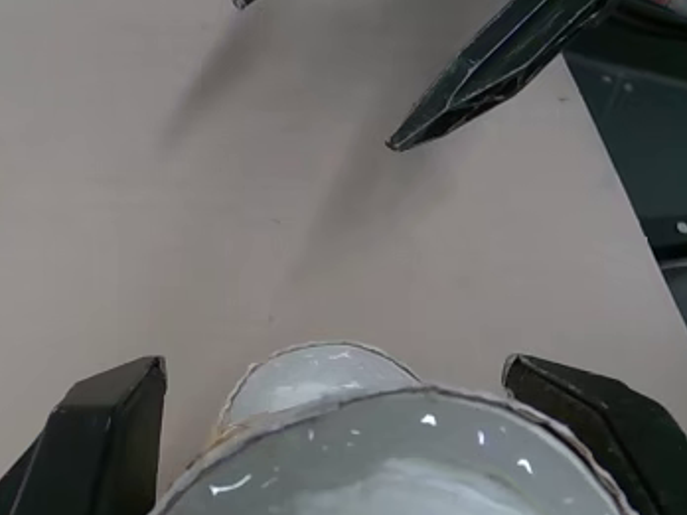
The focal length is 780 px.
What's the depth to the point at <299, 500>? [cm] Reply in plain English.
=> It's about 6.4 cm away.
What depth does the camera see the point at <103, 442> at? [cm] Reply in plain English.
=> 7.1 cm from the camera.
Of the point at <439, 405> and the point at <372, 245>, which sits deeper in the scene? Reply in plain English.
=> Farther: the point at <372, 245>
